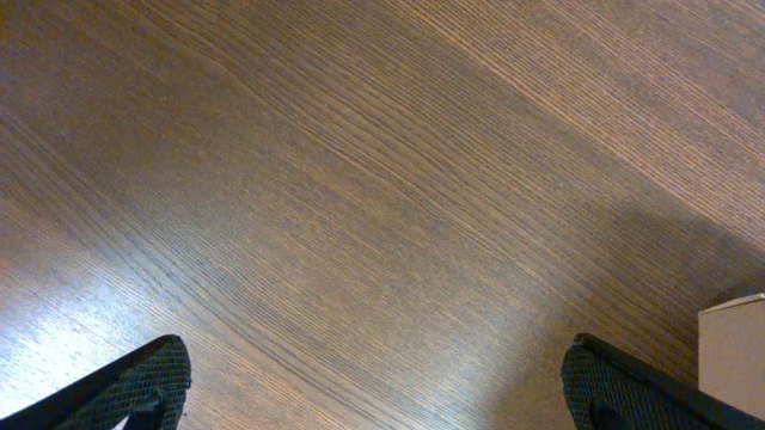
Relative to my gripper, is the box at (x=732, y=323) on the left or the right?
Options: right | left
right
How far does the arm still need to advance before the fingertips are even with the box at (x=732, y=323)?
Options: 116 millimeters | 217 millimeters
116 millimeters
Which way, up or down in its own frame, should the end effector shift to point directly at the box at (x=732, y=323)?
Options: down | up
down
